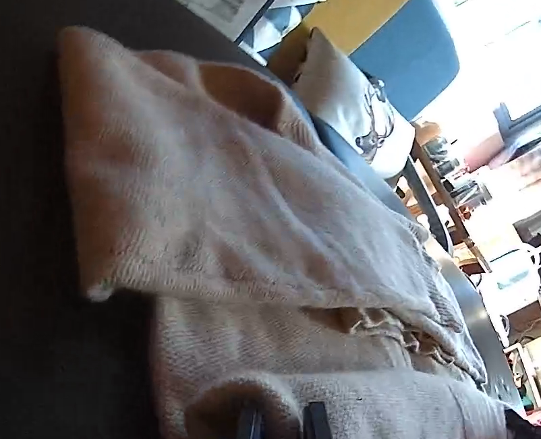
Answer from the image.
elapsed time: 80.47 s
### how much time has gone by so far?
80.47 seconds have gone by.

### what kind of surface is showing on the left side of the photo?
it's a plain, very dark surface, close to black.

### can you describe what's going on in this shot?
a beige piece of soft fabric, maybe a garment or blanket, is lying folded and rumpled on a dark surface. behind it there's a pale cushion-like item with a dark design, plus something blue and yellow. the right side is bright, with what looks like shelving holding small items, and the whole view is tilted.

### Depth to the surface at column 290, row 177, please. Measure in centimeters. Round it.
Approx. 25 centimeters

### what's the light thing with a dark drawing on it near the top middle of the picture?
looks like a pillow or cushion

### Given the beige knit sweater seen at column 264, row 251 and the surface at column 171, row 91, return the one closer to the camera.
The beige knit sweater seen at column 264, row 251

